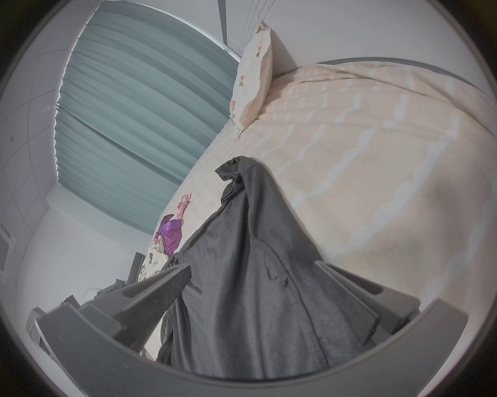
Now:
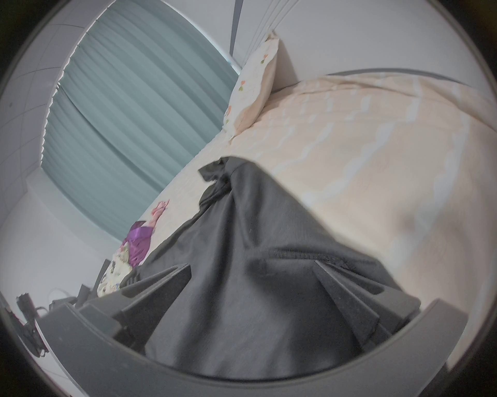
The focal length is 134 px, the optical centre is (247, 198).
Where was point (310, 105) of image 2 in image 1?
[308, 98]
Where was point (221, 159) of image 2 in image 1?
[234, 159]
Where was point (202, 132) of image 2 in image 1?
[210, 122]
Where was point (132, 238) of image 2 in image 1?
[165, 231]
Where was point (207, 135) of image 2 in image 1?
[216, 124]
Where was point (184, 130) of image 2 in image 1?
[192, 123]
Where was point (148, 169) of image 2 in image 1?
[164, 165]
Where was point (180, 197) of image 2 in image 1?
[201, 191]
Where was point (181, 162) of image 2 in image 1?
[194, 154]
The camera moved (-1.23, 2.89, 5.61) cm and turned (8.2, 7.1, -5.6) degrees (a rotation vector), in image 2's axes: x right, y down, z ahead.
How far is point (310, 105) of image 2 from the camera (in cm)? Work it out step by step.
Same point in image 1: (308, 98)
Lens distortion: too large to triangulate
Estimated depth ~ 26.2 cm
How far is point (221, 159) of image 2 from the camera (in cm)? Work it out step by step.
Same point in image 1: (234, 159)
Lens distortion: small
Corrected for the turn = (234, 159) rotated by (-8.2, -7.1, 5.6) degrees = (221, 177)
Disparity in y = 177 - 159 = 18 px
Pixels from centre = 177 - 198 = -21 px
Depth = (focal length * move down - pixels from centre * move ahead) / disparity = (134 * 2.89 - (-21) * 5.61) / 18 = (387.26 - (-117.81)) / 18 = 505.07 / 18 = 28.1 cm
